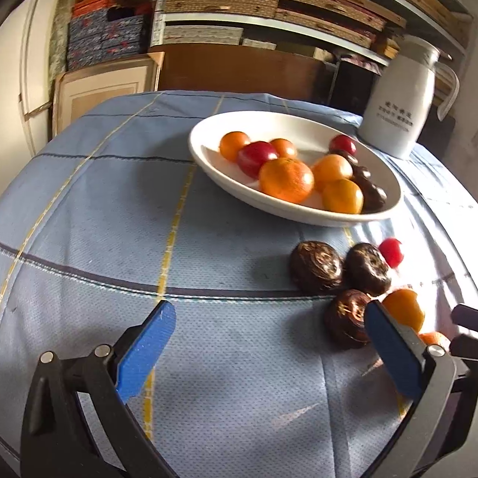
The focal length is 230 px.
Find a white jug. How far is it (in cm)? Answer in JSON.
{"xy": [398, 108], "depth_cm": 36.3}
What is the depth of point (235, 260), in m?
0.166
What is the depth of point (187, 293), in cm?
14.0
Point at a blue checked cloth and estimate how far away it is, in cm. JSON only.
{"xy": [254, 394], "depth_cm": 10.6}
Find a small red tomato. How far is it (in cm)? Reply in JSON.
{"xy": [389, 248], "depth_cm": 18.1}
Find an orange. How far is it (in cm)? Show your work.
Position in the image: (286, 179)
Edges: (260, 169), (313, 187)
Apparent size = √((313 - 260)² + (187 - 169)²) = 56 px
Physical size ≈ 4.6 cm
Depth = focal length × physical size / apparent size = 230 × 4.6 / 56 = 18.9 cm
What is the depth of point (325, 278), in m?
0.148
